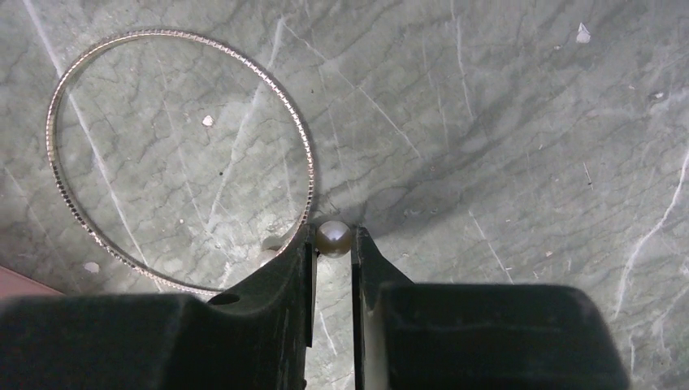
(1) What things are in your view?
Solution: Gripper fingers, a pearly bead, a metal hoop, a veined grey surface, a pinkish item at the edge
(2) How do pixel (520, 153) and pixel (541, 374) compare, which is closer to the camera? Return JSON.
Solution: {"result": "pixel (541, 374)"}
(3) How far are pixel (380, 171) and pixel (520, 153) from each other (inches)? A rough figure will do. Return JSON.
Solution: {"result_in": 2}
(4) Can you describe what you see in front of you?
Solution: I see a grey, marble-like surface with pale veins and a few small light flecks on it. A thin, textured metal hoop lies on the left, and my two dark gripper fingers are holding a small, shiny round bead near the middle. Part of something pinkish shows at the left edge.
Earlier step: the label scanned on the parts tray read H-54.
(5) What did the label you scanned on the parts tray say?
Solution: It read H-54.
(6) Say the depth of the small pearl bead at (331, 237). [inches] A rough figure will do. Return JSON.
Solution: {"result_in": 6}
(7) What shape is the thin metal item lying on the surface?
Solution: It is a round ring, like a hoop or bangle.
